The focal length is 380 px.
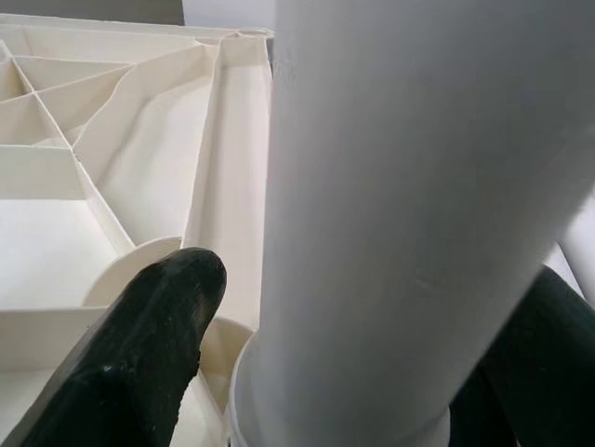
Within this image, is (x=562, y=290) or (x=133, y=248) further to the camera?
(x=133, y=248)

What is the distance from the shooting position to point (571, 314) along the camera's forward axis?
0.205 ft

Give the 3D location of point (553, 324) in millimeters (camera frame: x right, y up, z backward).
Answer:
(42, -18, -62)

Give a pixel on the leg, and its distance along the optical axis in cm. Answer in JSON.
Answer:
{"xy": [400, 187], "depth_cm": 4.2}

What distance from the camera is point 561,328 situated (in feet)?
0.20

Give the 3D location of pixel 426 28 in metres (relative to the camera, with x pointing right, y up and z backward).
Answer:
(0.012, 0.018, -0.035)

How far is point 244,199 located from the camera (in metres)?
0.24

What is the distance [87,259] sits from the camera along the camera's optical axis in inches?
6.92

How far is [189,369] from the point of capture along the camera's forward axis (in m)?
0.07

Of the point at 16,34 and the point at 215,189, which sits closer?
the point at 215,189

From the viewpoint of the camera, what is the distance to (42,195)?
214 mm

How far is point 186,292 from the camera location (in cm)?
7.6

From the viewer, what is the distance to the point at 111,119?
27.8 cm

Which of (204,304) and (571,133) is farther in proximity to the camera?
(204,304)

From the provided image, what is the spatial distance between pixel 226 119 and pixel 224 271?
278 millimetres

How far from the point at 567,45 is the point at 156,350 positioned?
0.07 metres

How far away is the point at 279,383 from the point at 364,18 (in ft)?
0.17

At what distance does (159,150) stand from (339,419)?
0.27m
